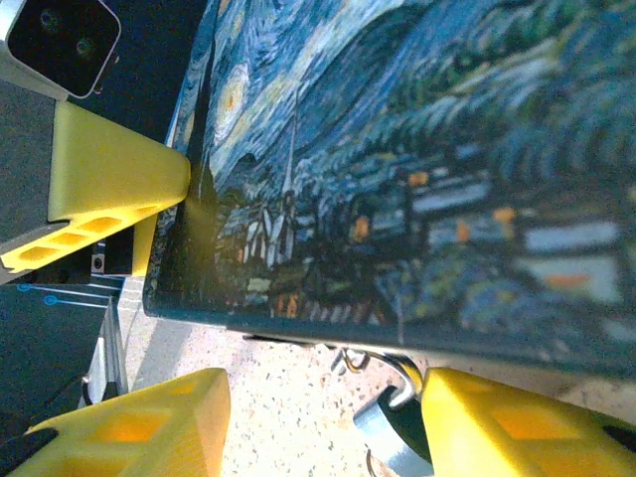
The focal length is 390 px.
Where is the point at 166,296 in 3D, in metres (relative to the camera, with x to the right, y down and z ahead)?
(-0.046, 0.016, 0.117)

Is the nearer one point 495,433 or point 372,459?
point 495,433

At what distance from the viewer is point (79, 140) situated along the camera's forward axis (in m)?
0.108

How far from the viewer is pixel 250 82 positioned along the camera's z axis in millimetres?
95

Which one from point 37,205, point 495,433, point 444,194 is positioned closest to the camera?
point 444,194

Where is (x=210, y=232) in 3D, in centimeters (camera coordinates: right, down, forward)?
(-2.7, -0.3, 9.6)

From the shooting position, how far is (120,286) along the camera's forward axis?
0.676 m

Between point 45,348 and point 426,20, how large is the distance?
2.615ft

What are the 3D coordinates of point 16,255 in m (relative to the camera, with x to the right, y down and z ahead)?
(-0.090, 0.004, 0.115)

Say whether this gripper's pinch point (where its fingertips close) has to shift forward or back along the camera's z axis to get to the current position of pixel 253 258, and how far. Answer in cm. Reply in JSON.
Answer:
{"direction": "back", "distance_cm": 2.1}

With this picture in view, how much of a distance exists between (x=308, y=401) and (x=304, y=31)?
14.6 cm

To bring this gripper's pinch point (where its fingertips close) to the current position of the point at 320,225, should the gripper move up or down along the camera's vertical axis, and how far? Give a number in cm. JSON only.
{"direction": "up", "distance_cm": 3.7}

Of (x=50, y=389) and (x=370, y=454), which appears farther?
(x=50, y=389)

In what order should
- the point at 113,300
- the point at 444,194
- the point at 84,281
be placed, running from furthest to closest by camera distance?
the point at 113,300 > the point at 84,281 > the point at 444,194

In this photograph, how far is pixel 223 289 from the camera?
82 millimetres

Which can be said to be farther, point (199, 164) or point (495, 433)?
point (199, 164)

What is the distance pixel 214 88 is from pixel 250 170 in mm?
55

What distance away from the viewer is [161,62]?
0.601m

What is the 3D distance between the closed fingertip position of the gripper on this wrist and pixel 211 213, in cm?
5.1

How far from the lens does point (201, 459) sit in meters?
0.075

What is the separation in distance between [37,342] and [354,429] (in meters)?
0.701

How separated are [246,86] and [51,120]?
0.057 meters

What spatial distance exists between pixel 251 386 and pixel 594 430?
17.8 centimetres

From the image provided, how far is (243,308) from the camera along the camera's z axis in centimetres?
7.2

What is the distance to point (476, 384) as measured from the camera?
0.079m

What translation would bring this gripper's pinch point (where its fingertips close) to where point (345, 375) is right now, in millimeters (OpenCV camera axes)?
(9, 18, 62)

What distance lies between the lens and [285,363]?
191 mm
